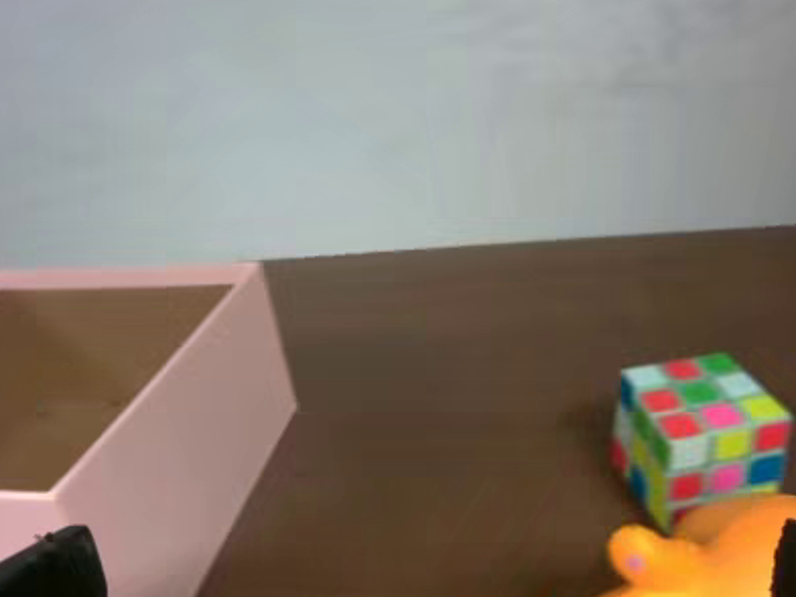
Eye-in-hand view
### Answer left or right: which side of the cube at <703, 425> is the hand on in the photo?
left

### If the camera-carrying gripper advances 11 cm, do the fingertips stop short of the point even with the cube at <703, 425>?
yes

